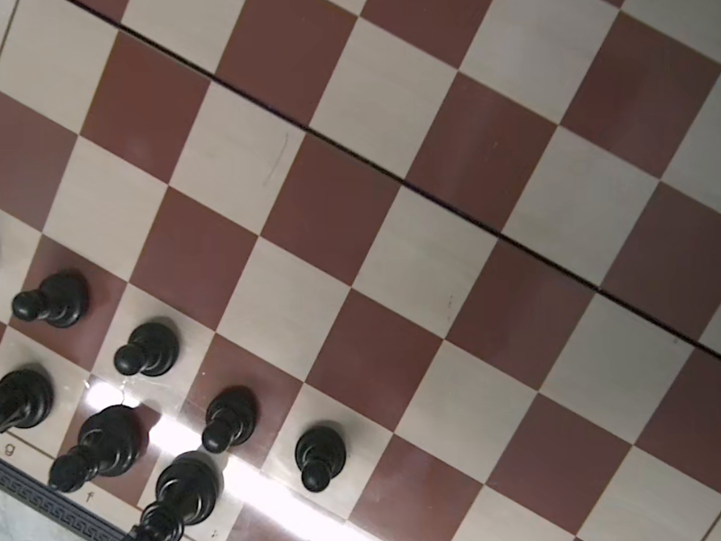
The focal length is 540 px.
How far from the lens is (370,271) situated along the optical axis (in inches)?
6.43

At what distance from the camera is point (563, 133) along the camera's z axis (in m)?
0.16

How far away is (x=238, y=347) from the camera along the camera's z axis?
0.16 meters

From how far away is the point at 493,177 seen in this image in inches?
6.42

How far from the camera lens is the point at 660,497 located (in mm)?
164

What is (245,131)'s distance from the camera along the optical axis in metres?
0.16

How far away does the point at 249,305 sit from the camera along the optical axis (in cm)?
16.3

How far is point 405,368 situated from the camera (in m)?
0.16

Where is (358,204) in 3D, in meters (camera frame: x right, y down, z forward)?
(-0.001, -0.017, 0.163)

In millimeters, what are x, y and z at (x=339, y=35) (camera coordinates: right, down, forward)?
(-7, -61, 162)

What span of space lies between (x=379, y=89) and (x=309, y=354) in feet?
0.24

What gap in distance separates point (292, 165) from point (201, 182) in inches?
1.09

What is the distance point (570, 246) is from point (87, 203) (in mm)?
142

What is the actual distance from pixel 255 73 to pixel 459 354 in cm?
9.6

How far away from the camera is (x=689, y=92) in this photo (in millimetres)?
163

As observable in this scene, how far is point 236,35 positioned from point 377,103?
4.4 cm

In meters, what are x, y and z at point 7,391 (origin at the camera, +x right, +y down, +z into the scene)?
(-0.105, 0.034, 0.149)

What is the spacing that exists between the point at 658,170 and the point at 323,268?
9.4 cm
